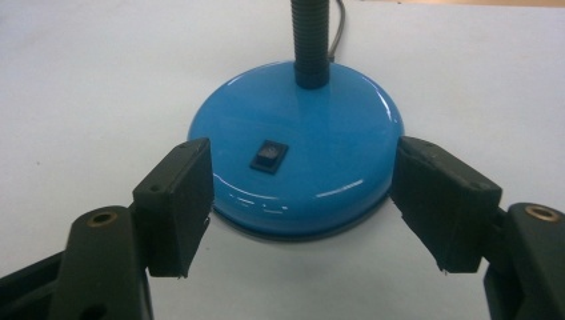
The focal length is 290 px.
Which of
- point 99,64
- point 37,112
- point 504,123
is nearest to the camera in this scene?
point 504,123

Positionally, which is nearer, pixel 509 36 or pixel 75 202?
pixel 75 202

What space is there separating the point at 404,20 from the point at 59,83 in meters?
0.34

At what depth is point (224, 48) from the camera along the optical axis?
0.944 ft

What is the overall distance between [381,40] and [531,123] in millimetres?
139

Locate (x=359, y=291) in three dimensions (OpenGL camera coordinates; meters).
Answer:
(0.037, -0.063, -0.138)

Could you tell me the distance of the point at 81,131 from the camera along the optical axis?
0.23m

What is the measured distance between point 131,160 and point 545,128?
0.28m

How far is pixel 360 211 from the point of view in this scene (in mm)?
153

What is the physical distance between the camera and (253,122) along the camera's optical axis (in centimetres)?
18.2

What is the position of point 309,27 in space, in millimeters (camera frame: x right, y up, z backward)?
(16, 77, -169)

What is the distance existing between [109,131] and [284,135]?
0.15m

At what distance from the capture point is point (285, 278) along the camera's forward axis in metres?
0.14

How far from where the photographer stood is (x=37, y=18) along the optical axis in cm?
37.5

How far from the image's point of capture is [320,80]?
0.19 metres

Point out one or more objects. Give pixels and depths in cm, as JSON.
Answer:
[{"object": "black rocker switch", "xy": [268, 156], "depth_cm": 16.1}]

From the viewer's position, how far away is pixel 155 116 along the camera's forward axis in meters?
0.23

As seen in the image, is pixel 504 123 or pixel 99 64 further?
pixel 99 64
